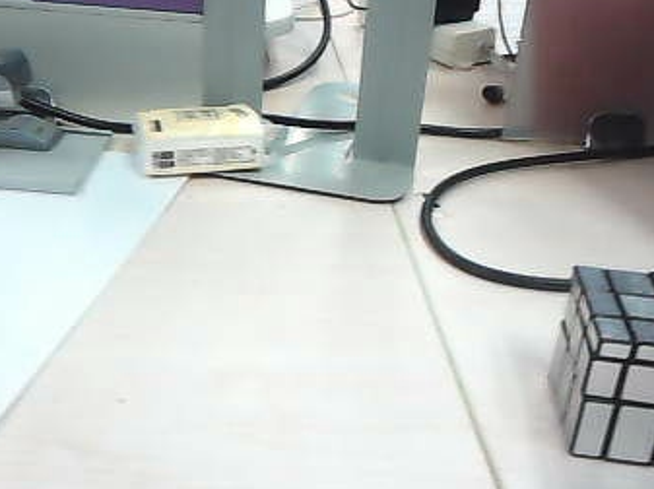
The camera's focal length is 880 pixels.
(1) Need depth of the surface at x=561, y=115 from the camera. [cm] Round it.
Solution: 65
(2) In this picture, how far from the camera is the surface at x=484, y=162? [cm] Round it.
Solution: 61
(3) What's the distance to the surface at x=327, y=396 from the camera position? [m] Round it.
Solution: 0.37
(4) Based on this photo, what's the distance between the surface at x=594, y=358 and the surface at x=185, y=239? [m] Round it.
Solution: 0.24
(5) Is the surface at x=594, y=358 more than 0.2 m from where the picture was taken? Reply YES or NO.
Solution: YES
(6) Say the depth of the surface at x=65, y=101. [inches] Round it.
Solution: 24
